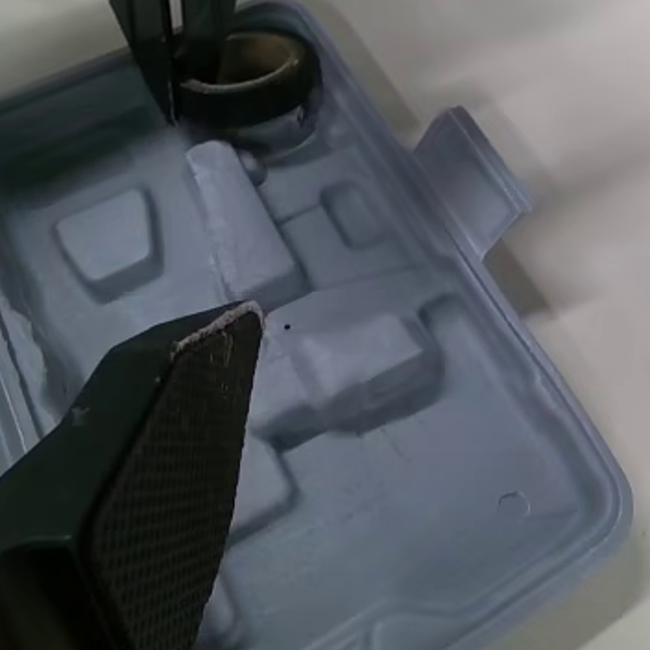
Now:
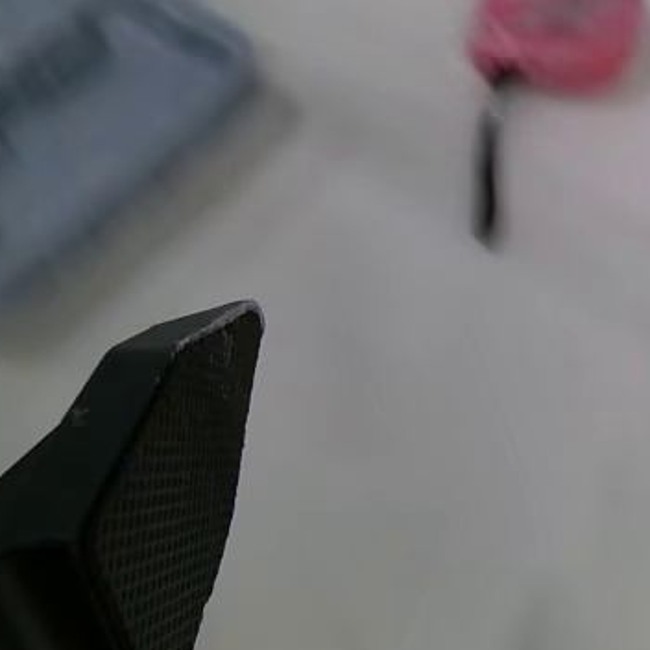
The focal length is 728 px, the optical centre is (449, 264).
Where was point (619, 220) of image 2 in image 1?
out of view
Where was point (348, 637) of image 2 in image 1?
out of view
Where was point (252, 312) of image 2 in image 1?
on the gripper
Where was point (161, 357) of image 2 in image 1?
on the gripper
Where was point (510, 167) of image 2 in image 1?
out of view
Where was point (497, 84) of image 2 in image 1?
out of view
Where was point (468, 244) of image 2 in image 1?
out of view
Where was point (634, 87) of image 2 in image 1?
out of view
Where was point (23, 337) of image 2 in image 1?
out of view
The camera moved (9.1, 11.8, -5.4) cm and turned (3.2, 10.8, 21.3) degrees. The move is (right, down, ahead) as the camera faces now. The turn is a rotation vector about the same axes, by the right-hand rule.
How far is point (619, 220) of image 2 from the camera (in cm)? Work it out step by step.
Same point in image 1: out of view, so can't triangulate
Depth by eye ≈ 21.5 cm
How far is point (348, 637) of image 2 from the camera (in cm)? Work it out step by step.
Same point in image 1: out of view, so can't triangulate
Depth by eye ≈ 14.7 cm
